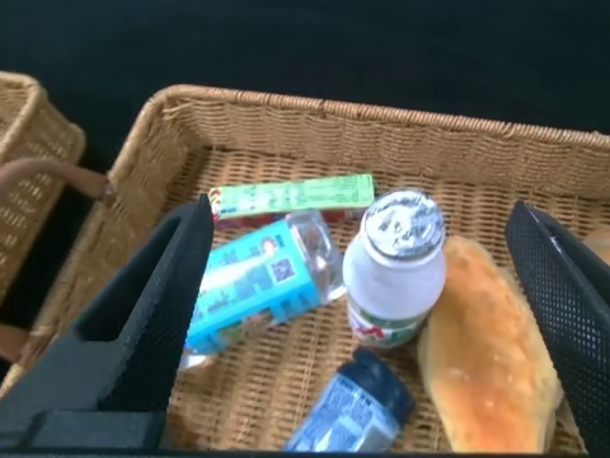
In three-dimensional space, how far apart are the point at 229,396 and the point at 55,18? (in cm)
~46.2 centimetres.

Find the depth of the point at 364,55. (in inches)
~15.7 inches.

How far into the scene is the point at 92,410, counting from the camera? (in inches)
~2.7 inches.

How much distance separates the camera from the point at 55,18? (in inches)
~18.8 inches.

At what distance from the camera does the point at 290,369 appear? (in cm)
~28.0 centimetres.

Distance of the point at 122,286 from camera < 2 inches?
No.

